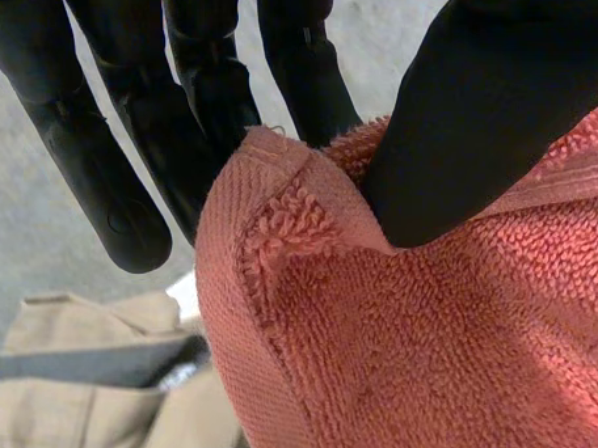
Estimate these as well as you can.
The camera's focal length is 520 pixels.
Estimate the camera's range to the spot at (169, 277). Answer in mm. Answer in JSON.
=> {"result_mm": 633}
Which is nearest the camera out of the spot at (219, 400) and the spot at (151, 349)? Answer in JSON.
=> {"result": "spot at (219, 400)"}
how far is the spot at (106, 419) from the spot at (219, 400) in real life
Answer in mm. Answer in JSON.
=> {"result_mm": 71}
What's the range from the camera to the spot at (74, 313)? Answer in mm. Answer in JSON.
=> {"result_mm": 392}
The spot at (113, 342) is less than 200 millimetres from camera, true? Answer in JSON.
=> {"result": false}
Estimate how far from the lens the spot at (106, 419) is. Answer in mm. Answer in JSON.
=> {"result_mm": 295}
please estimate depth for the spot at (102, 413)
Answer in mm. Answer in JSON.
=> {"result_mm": 295}
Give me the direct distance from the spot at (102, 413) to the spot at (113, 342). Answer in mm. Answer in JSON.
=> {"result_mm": 52}
